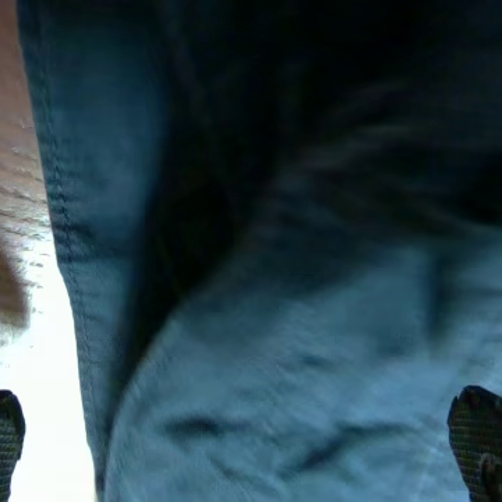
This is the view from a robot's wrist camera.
Left or right of the claw is the navy fabric seen at 292,322?
a: left b: right
b
Quick check: fingertips to the navy fabric seen at 292,322, along the approach axis, how far?
a: 2 centimeters b: 4 centimeters c: 10 centimeters d: 6 centimeters
b
